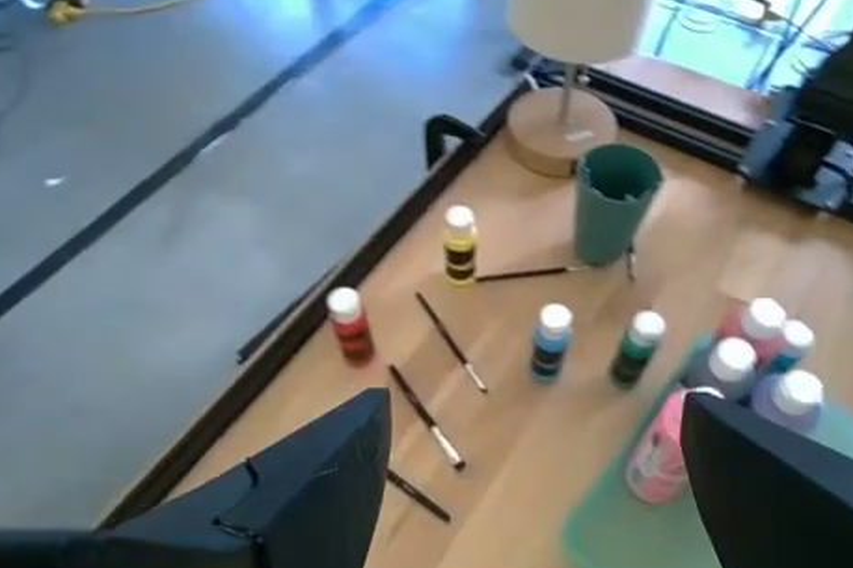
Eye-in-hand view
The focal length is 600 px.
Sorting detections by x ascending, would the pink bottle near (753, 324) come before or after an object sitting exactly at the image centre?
after
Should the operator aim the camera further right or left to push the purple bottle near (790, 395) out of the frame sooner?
left
